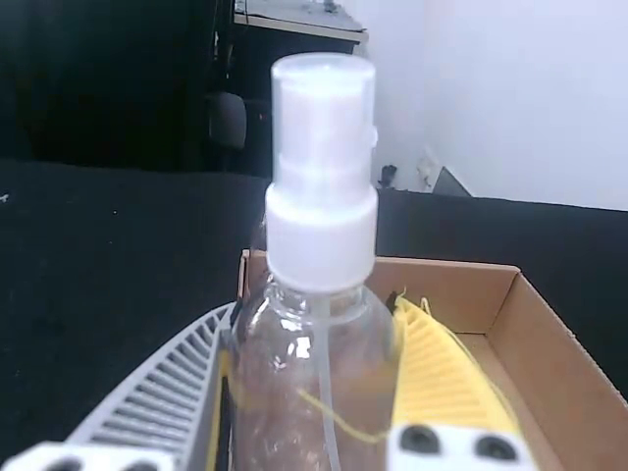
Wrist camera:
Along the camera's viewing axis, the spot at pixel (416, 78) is 138 cm out.
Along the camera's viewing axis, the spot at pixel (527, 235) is 42 cm out.
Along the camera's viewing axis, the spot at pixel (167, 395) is 9 cm out.
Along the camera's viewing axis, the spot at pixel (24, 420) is 20 cm out.
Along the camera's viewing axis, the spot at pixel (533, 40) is 94 cm out.
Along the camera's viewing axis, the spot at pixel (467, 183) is 121 cm out.
